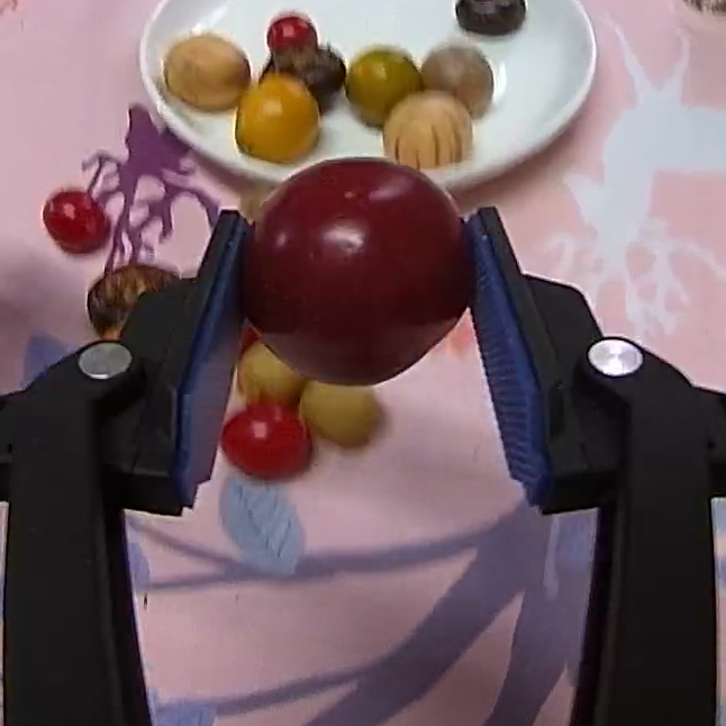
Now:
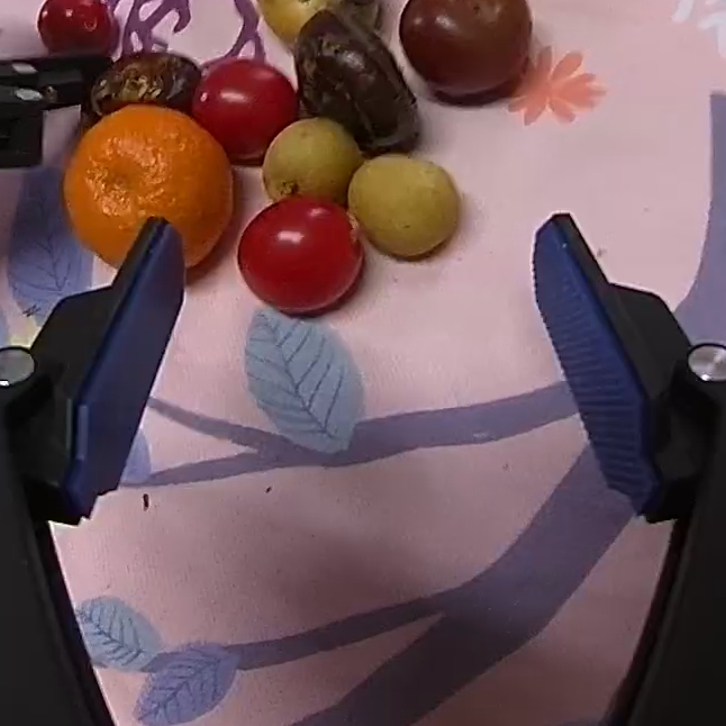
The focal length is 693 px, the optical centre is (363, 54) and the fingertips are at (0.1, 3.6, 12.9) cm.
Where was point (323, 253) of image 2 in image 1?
[281, 440]
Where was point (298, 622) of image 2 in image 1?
[258, 685]
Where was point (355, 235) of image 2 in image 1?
[305, 430]
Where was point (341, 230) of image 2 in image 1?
[294, 427]
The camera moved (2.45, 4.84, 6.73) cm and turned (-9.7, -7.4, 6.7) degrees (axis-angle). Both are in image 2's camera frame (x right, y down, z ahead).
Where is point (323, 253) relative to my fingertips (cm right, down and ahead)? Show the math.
In image 1: (281, 440)
Lens distortion: noticeable, but triangulation still works here
With the camera's turn undone = (281, 440) rotated by (9.7, 7.4, -6.7) degrees = (409, 299)
Shift in x = 409 - 323 = 86 px
Pixels from centre = 409 - 363 = 46 px
Depth = (focal length * move right - pixels from centre * move ahead) / shift = (693 * 2.45 - 46 * 6.73) / 86 = (1697.85 - 309.58) / 86 = 1388.27 / 86 = 16.1 cm
Right of the camera ≈ -1.0 cm
Down from the camera ≈ 4.8 cm
Offset = (right, down, depth) - fingertips = (-1.0, 4.8, 16.1) - (0.1, 3.6, 12.9) = (-1.1, 1.2, 3.2) cm
If I closed now, would that point be between the fingertips? no
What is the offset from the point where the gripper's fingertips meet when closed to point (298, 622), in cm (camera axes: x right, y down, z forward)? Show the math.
In image 1: (258, 685)
Lens distortion: too large to triangulate
Depth ≈ 11.3 cm
Right of the camera ≈ -1.4 cm
Down from the camera ≈ 12.4 cm
Offset = (right, down, depth) - fingertips = (-1.4, 12.4, 11.3) - (0.1, 3.6, 12.9) = (-1.5, 8.8, -1.6) cm
If I closed now, would that point be between the fingertips? no
